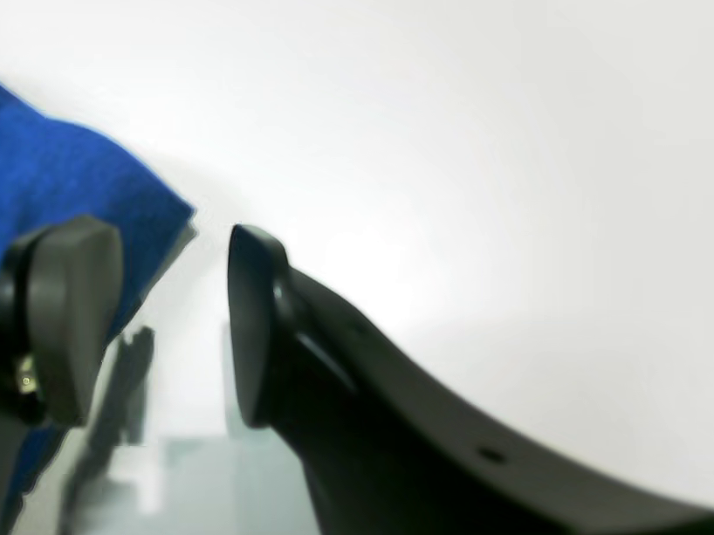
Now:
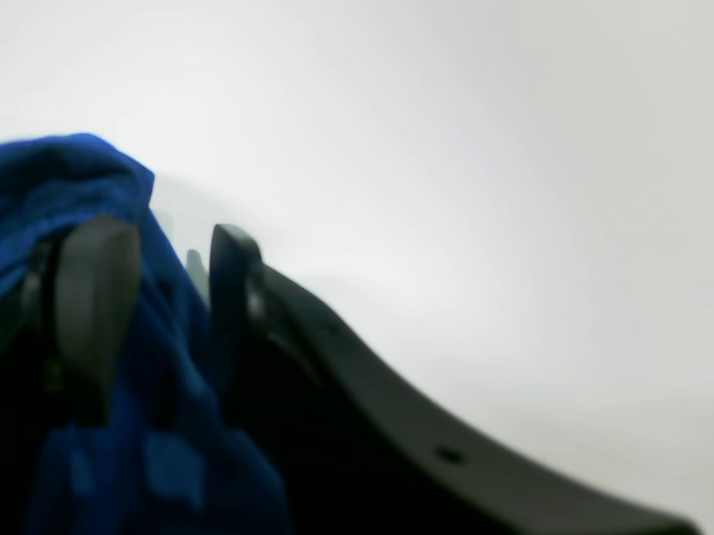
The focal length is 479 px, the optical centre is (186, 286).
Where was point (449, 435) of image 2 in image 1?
on the gripper
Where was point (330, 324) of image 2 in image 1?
on the gripper
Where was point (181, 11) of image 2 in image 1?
out of view
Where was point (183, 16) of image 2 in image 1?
out of view
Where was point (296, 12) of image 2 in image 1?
out of view
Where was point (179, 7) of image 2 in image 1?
out of view
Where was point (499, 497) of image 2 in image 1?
on the gripper
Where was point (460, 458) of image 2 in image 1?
on the gripper
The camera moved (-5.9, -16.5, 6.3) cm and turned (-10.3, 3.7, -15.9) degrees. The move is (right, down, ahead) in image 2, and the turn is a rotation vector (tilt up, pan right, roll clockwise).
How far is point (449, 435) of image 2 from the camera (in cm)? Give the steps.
Match in image 1: it moves with the camera, so can't triangulate
Depth ≈ 5.7 cm
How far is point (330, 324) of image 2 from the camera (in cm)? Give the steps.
Match in image 1: it moves with the camera, so can't triangulate
Depth ≈ 8.1 cm
